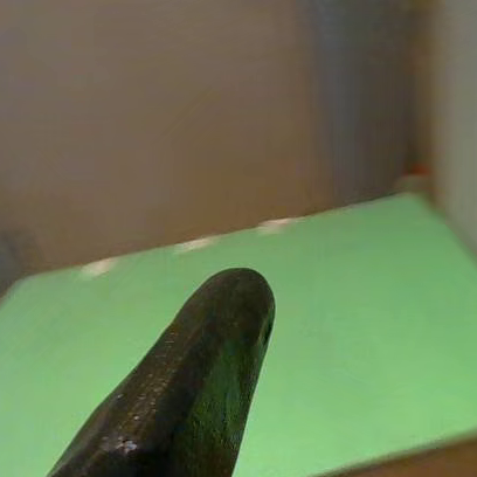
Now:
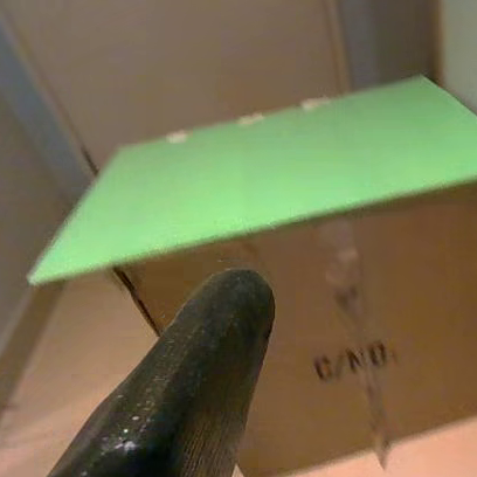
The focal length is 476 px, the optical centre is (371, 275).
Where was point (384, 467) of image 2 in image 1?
out of view
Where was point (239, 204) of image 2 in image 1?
hidden
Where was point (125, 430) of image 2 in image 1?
on the gripper
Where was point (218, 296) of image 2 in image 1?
on the gripper
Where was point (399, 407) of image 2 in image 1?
out of view
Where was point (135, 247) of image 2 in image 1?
out of view
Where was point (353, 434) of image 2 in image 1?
out of view
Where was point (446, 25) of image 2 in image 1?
[442, 140]
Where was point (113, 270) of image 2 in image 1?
out of view
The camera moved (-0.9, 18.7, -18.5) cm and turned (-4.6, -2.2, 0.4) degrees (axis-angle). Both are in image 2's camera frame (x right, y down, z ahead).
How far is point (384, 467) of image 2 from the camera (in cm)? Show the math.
In image 1: out of view, so can't triangulate
Estimated depth ≈ 82.7 cm
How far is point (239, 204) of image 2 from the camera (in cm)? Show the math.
In image 1: hidden, so can't triangulate
Estimated depth ≈ 59.6 cm
